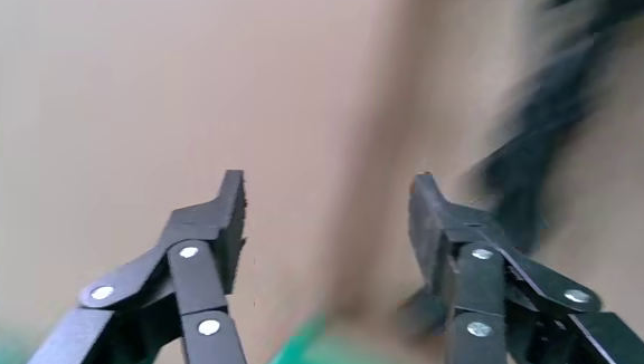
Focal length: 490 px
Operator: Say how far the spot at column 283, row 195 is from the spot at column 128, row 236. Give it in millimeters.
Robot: approximately 159 millimeters
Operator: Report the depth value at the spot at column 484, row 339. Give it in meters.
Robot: approximately 0.087 meters
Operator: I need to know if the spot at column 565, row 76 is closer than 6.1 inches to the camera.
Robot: no
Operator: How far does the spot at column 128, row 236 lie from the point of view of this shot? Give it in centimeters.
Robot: approximately 40.3 centimeters
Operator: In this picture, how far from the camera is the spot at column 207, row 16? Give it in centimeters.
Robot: approximately 40.4 centimeters
